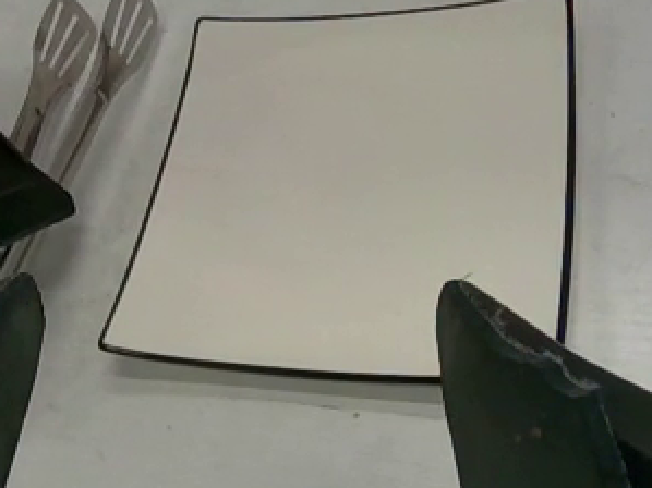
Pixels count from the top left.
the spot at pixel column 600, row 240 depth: 15.7 in
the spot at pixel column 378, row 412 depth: 15.2 in
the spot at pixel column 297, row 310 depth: 16.0 in
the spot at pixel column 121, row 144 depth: 19.9 in
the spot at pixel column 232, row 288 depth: 16.5 in
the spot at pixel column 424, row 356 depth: 14.8 in
